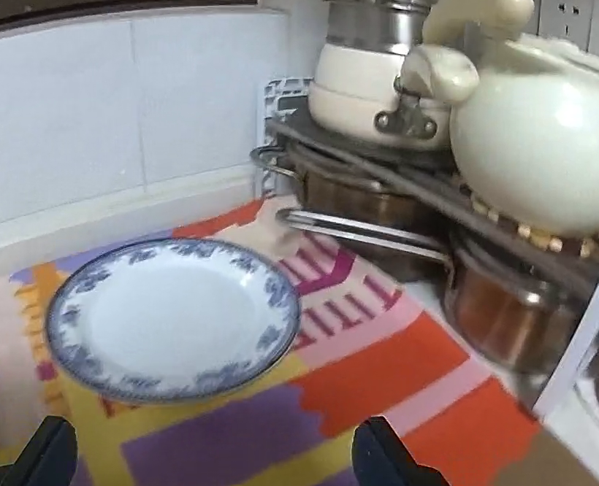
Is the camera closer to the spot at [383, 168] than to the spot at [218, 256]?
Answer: Yep.
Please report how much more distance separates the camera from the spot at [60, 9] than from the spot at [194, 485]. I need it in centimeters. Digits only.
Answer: 14.0
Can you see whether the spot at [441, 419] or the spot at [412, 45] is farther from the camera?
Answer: spot at [412, 45]
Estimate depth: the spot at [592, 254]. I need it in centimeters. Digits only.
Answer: 27.4
